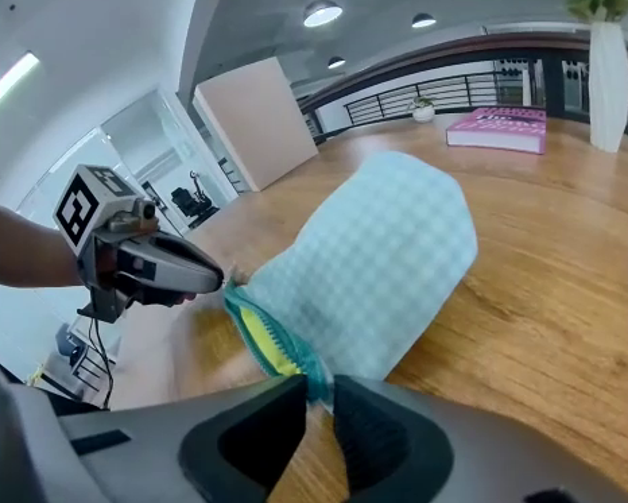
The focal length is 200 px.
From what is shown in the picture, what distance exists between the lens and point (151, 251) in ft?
0.579

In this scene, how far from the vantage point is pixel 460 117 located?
0.429 metres

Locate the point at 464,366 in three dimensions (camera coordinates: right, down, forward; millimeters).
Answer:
(78, 58, 80)

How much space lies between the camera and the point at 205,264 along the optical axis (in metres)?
0.211

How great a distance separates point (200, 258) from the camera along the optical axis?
21.8 cm

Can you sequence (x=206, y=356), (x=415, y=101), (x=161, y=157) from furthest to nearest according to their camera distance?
(x=161, y=157) → (x=415, y=101) → (x=206, y=356)

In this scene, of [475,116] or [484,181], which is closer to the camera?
[484,181]

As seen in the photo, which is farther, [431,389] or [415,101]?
[415,101]

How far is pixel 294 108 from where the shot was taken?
54.6cm

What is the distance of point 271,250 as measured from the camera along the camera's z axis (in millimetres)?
265

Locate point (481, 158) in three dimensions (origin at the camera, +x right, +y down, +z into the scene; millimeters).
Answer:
(234, -139, 228)

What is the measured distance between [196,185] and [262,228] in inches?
173.70

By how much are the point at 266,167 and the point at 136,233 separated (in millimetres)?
432

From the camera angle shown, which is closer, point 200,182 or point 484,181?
point 484,181

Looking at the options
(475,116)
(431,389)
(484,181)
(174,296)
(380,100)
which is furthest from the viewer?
(380,100)

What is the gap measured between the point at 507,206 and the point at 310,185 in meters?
0.332

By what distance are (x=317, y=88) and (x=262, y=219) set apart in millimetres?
6408

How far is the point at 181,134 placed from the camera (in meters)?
2.444

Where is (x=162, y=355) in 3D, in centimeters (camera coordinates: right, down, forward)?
(-18.6, 12.0, 19.6)

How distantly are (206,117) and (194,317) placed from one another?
0.515 meters

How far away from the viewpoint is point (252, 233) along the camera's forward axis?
0.340m

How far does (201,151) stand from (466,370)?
3.218 meters

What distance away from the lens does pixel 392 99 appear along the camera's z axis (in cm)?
475.2
